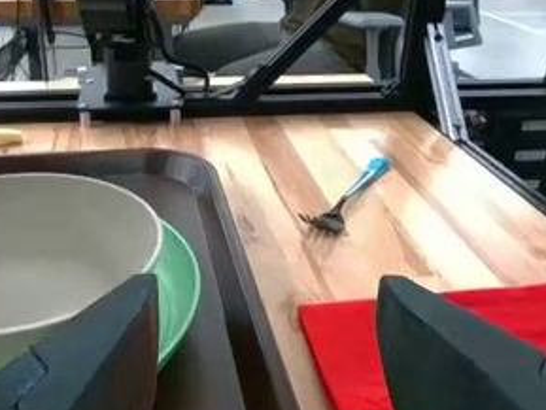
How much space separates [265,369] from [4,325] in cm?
17.0

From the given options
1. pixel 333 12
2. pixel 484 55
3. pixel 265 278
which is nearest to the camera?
pixel 265 278

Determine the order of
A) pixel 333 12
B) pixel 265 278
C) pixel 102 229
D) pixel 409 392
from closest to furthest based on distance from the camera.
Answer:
pixel 409 392, pixel 102 229, pixel 265 278, pixel 333 12

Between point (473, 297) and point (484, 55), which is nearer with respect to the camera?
point (473, 297)

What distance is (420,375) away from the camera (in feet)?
0.292

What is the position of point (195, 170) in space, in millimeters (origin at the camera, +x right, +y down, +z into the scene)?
(-76, -33, 586)

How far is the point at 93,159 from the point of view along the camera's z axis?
1.984ft

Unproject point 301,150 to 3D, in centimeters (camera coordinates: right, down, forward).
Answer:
(3.1, -6.2, 70.4)

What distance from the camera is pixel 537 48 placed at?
4.366 meters

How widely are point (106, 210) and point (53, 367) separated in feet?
1.129

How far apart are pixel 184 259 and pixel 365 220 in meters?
0.209

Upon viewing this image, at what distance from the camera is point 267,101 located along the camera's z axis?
81.9 centimetres

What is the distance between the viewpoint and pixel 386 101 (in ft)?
2.783

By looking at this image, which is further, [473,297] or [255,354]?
[473,297]

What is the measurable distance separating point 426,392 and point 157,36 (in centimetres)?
73.9

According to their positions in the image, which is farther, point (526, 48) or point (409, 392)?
point (526, 48)

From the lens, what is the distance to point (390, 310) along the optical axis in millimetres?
99

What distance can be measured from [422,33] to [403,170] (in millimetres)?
243

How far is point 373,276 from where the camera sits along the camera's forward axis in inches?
18.35

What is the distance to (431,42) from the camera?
31.73 inches

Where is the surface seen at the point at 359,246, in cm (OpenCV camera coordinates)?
(6.9, 3.4, 50.6)

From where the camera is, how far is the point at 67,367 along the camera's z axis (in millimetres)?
68

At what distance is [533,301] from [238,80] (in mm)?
506
